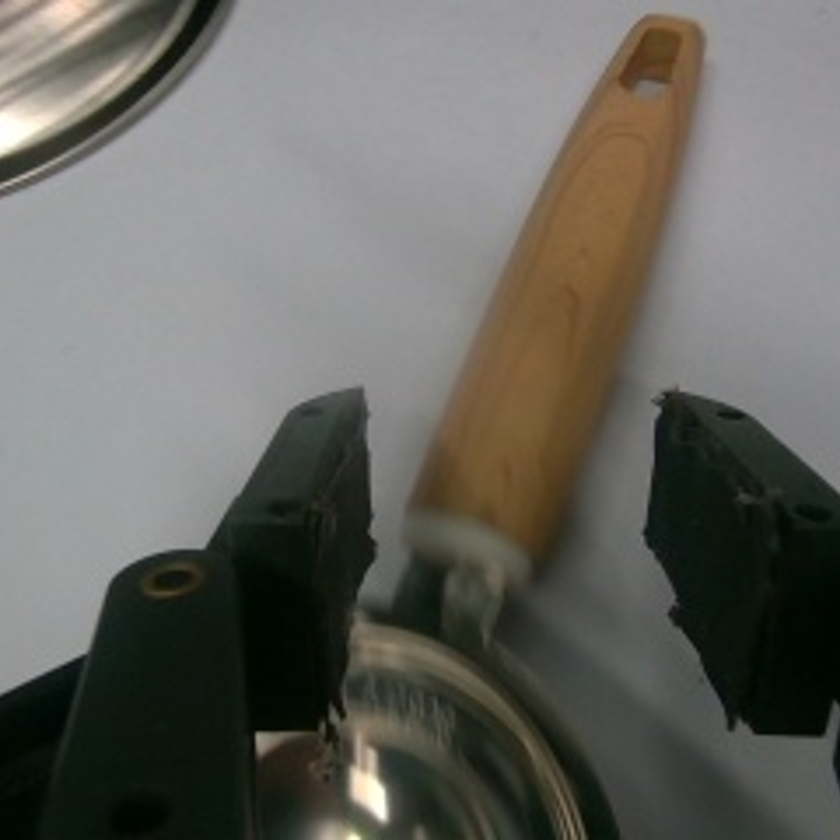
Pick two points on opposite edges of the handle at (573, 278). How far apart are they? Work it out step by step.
Actual span: about 2.2 cm
Edges: (512, 255), (637, 302)
Apparent span = sqrt((637 - 512)^2 + (302 - 255)^2) = 134 px
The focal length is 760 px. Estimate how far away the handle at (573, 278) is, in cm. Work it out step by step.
Depth = focal length * actual span / apparent span = 760 * 2.2 / 134 = 12.5 cm
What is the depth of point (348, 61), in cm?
17.8
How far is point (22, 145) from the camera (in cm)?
17.2
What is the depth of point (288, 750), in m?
0.09
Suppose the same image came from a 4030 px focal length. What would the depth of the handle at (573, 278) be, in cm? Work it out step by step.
Depth = focal length * actual span / apparent span = 4030 * 2.2 / 134 = 66.2 cm
